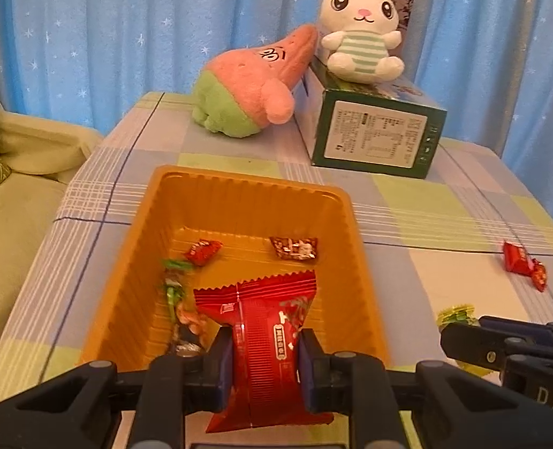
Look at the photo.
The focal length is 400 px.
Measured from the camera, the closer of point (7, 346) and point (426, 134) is point (7, 346).
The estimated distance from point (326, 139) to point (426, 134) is 167 mm.
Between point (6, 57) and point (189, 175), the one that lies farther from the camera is point (6, 57).
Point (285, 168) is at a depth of 601 mm.
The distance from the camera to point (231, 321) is 149 mm.
